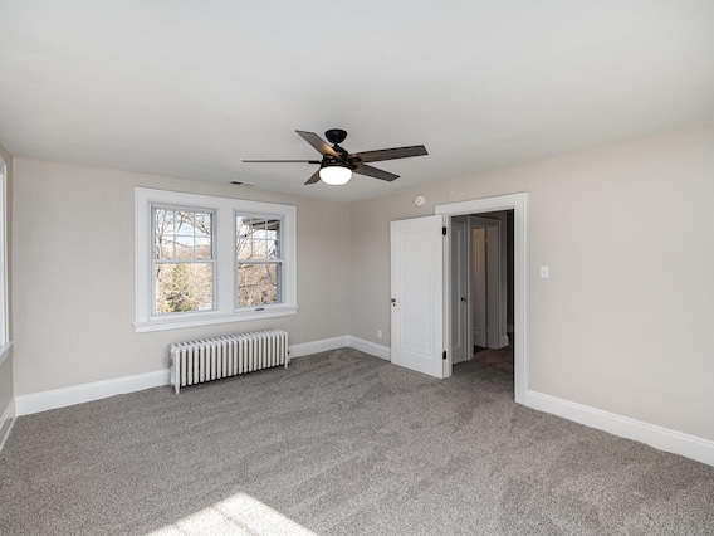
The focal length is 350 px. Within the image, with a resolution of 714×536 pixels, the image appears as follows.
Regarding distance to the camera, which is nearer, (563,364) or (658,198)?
(658,198)

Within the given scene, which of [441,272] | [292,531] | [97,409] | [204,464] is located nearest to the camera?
[292,531]

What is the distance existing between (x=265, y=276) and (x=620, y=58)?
428 centimetres

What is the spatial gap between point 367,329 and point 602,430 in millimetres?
3106

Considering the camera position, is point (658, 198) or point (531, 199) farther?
point (531, 199)

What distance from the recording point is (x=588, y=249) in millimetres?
3197

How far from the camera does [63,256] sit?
3.34 metres

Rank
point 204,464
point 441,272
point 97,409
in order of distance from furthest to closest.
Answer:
point 441,272, point 97,409, point 204,464

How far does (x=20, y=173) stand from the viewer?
3.14 metres

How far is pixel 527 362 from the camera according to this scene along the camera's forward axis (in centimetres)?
360

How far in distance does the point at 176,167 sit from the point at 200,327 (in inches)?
74.9

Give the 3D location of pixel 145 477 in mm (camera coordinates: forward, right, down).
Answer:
(2279, -1431, 1410)

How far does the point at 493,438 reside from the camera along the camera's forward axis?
9.53 ft

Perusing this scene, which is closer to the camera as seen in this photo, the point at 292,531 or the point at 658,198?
the point at 292,531

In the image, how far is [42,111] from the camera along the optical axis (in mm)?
2245

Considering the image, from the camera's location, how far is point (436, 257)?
4406 millimetres

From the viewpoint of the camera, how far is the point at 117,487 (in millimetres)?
2164

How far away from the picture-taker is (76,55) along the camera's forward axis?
166 centimetres

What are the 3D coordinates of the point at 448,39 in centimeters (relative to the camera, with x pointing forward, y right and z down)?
(162, 41, -104)

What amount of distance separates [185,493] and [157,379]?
84.9 inches

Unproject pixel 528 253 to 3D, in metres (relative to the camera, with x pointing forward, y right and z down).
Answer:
(3.57, 1.70, -0.14)

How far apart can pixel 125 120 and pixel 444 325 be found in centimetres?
382

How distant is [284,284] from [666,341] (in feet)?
13.5
